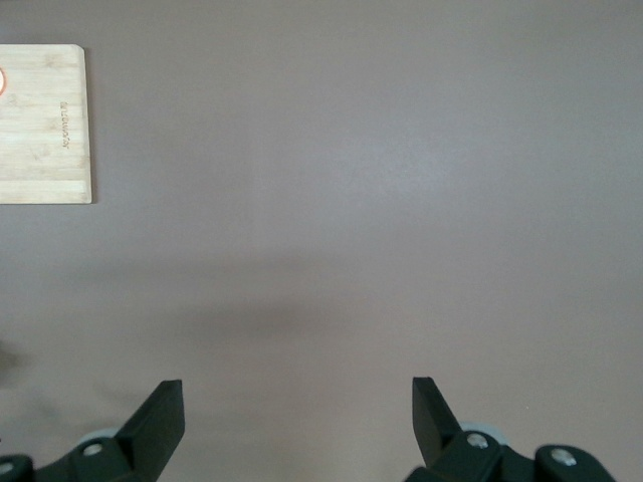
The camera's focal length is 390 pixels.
A string stretched from the surface at (x=171, y=121) to the surface at (x=490, y=26) would measure 0.50m.
The distance between the lens and the surface at (x=171, y=121) is 0.60m.
The distance separating the surface at (x=86, y=346) and the surface at (x=126, y=365) is roughly 0.07m.
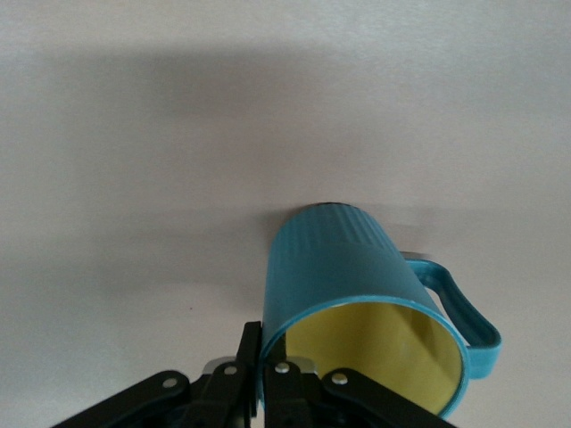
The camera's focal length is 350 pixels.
A string stretched from the surface at (x=510, y=104) to the surface at (x=250, y=413) would measure 0.19m.
The distance between the lens and the surface at (x=250, y=413) is 0.13m.
The distance separating the surface at (x=347, y=351) and the surface at (x=140, y=112) is roughly 0.17m.
